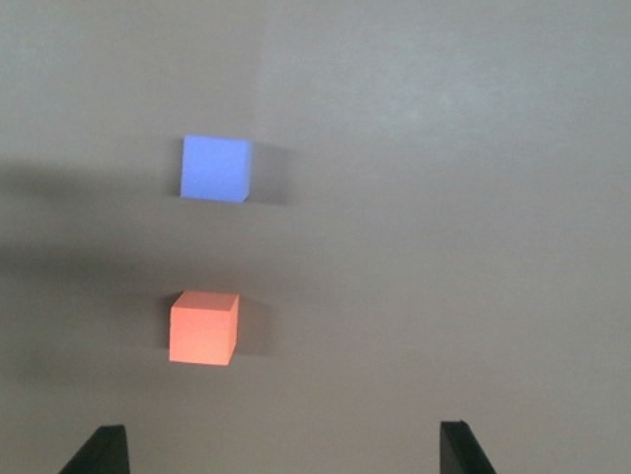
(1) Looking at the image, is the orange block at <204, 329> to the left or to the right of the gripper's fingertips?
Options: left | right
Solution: left
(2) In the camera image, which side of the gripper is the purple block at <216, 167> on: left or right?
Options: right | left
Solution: left
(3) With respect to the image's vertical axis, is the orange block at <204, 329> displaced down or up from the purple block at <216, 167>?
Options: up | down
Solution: down
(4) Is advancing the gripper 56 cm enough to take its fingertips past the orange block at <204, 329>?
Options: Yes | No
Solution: Yes
